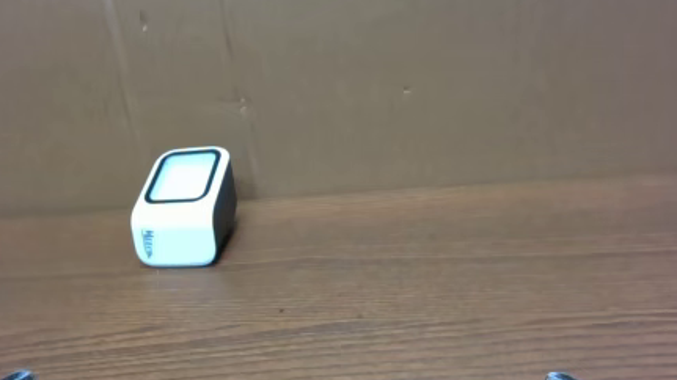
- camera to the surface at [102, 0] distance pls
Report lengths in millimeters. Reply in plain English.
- Along the camera's viewing axis, the surface at [102, 0] is 581 mm out.
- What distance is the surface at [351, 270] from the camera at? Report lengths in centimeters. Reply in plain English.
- The z-distance from the camera to the surface at [351, 270] is 48.2 cm.
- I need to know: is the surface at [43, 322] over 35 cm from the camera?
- Yes
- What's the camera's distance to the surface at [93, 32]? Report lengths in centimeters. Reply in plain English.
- In this image, the depth of the surface at [93, 32] is roughly 59.6 cm.
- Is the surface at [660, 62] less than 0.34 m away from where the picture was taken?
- No
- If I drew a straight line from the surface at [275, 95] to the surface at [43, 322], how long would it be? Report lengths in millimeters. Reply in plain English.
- The real-world distance between the surface at [275, 95] and the surface at [43, 322] is approximately 352 mm.
